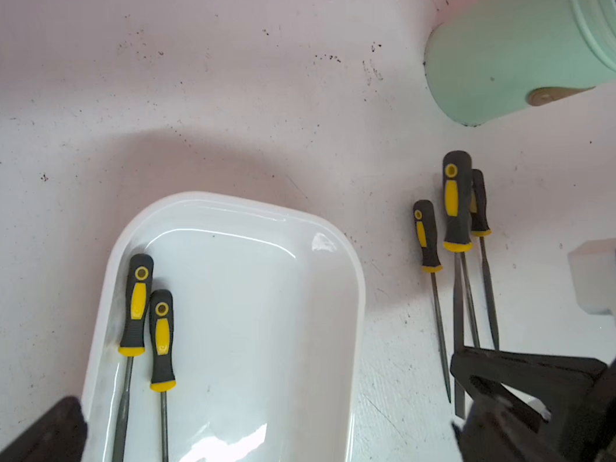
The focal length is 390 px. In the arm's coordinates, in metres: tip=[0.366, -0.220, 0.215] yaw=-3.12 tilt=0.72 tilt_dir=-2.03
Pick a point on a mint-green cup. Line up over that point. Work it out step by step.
Mint-green cup: pixel (545, 33)
Going straight down, the gripper lands at: (171, 320)
Offset right in the image ≈ 0.247 m
Offset up in the image ≈ 0.190 m
Image right, in the arm's axes = (cos(yaw), sin(yaw)) = (cos(-3.12), sin(-3.12)) = (-1.000, -0.022)
Image up, in the arm's axes = (-sin(yaw), cos(yaw)) = (0.022, -1.000)
Move = offset right × image right + offset up × image up = 0.247 × (-1.000, -0.022) + 0.190 × (0.022, -1.000) = (-0.243, -0.195) m
New position = tip + move = (0.366, -0.220) + (-0.243, -0.195) = (0.123, -0.415) m
Length of the move = √((-0.243)² + (-0.195)²) = 0.312 m
Lined up already (within 0.02 m)? 0.312 ≥ 0.02, so no
